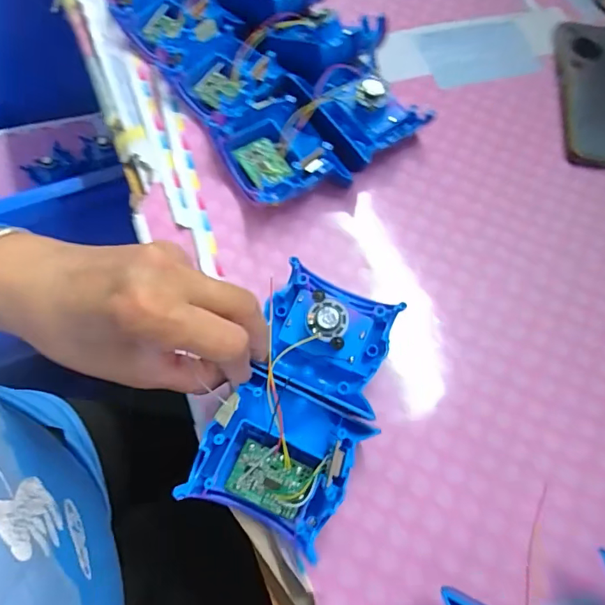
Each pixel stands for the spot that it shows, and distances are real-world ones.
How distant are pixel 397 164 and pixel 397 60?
113mm

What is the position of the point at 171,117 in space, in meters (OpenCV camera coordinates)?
(-0.110, -0.154, 0.390)

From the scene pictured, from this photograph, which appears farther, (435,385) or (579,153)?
(579,153)

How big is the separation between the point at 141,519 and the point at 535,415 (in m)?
0.343

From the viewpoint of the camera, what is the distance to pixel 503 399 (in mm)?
307

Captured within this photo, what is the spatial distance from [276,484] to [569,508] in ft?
0.600

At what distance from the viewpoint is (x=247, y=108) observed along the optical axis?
0.356m

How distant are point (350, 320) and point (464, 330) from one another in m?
0.093

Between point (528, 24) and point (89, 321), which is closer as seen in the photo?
point (89, 321)

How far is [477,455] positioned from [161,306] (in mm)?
219

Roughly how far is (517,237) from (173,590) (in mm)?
397

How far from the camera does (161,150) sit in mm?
379

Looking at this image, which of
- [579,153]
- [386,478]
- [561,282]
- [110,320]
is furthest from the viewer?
[579,153]

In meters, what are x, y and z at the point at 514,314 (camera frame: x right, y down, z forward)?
(0.154, 0.009, 0.333)

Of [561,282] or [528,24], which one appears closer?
[561,282]

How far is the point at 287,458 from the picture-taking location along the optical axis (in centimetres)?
26.1

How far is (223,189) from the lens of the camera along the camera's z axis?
0.367 m

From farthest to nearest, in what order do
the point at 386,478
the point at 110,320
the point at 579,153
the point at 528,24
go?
the point at 528,24, the point at 579,153, the point at 386,478, the point at 110,320

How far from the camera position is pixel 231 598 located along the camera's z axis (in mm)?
367

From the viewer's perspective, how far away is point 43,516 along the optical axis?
261 mm

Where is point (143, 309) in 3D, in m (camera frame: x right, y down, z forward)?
(-0.070, 0.003, 0.202)

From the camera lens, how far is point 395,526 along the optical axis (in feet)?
0.883

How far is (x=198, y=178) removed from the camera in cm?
37.3
